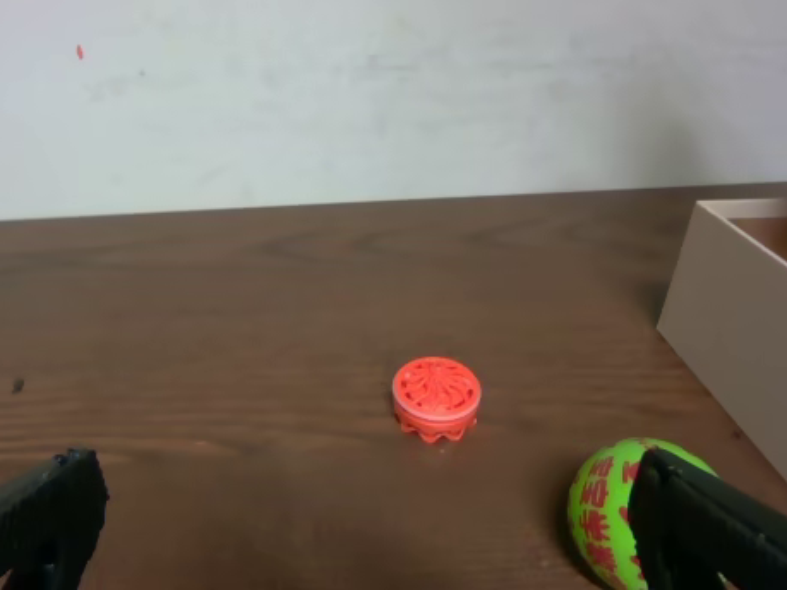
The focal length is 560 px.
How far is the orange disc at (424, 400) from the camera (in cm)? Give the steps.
True size ≈ 5.1 cm
Endpoints: (393, 400), (480, 400)
Size in the image = 480 - 393 = 87 px
Depth = focal length * true size / size in the image = 560 * 5.1 / 87 = 32.8 cm
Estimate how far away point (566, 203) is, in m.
0.612
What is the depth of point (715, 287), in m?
0.343
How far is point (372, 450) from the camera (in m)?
0.321
